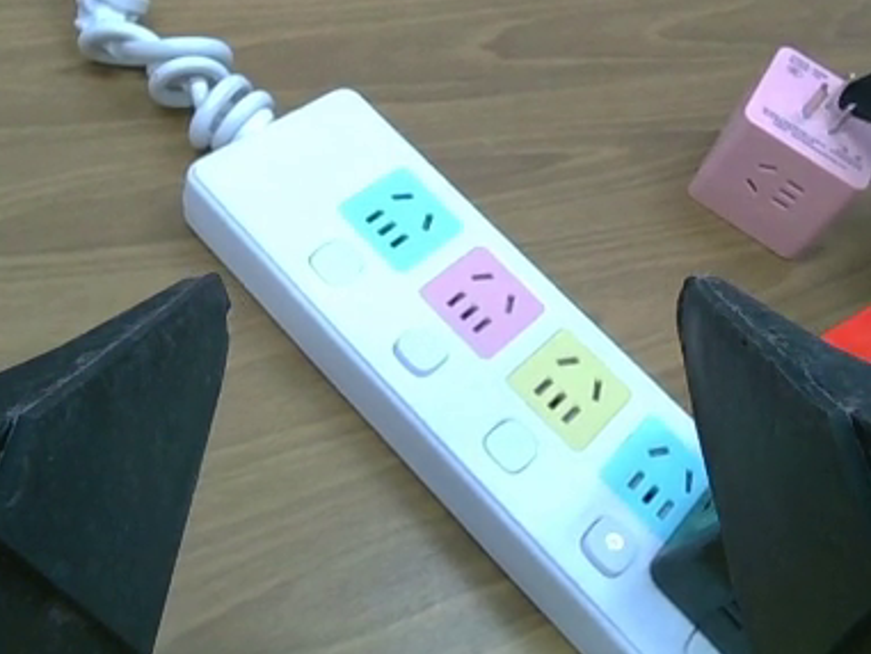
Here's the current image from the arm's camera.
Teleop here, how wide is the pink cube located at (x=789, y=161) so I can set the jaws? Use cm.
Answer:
It measures about 6cm.
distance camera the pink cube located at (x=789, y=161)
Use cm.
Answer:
I'd say 38cm.
